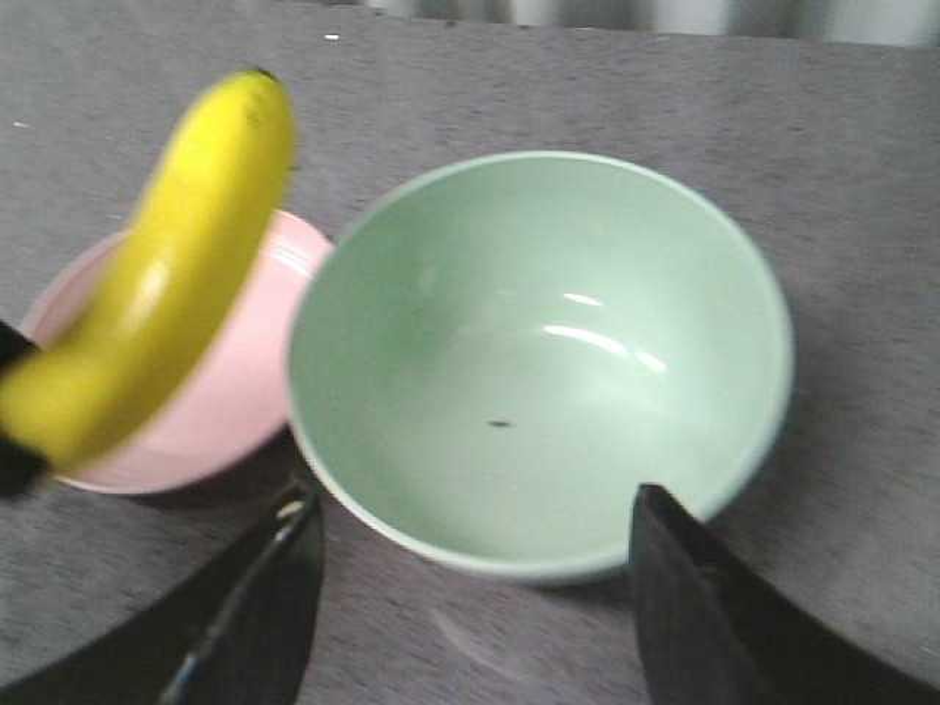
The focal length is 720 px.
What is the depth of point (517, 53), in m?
0.552
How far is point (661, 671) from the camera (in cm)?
9.9
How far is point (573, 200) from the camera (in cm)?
34.1
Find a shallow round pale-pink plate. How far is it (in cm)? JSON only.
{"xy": [226, 410], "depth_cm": 39.3}
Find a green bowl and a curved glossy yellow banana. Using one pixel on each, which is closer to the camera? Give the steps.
Green bowl: pixel (539, 334), depth ≈ 37.5 cm
Curved glossy yellow banana: pixel (77, 397), depth ≈ 20.8 cm
Depths: 20.8 < 37.5
Closer: curved glossy yellow banana
